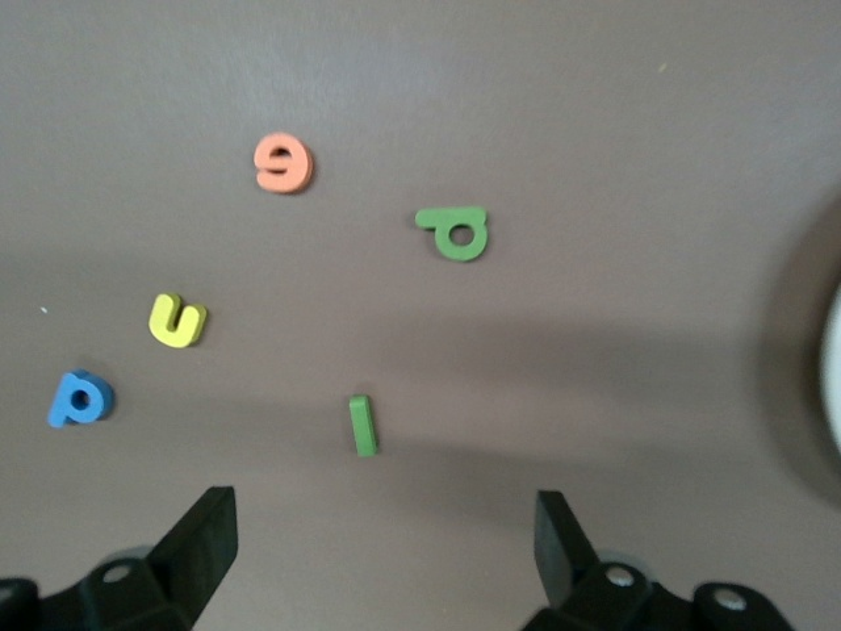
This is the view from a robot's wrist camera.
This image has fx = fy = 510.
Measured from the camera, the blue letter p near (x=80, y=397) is 27 cm away.
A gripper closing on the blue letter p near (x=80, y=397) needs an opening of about 3 cm.
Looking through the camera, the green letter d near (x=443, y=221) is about 24 cm away.
